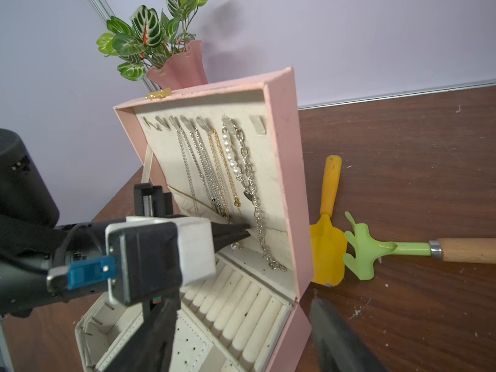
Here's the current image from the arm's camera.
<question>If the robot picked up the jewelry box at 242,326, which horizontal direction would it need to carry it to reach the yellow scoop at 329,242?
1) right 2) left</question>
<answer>1</answer>
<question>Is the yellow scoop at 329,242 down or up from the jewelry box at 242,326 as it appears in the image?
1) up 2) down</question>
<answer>1</answer>
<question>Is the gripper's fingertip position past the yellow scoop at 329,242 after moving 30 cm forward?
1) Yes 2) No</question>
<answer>1</answer>
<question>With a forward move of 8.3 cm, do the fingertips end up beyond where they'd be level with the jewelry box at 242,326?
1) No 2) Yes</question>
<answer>2</answer>
